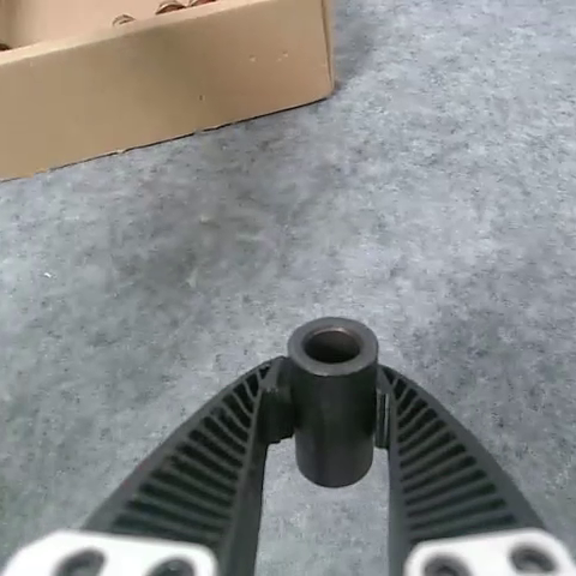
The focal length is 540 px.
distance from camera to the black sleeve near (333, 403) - 11.5 centimetres
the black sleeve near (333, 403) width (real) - 1.9 centimetres
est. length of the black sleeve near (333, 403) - 4.1 centimetres
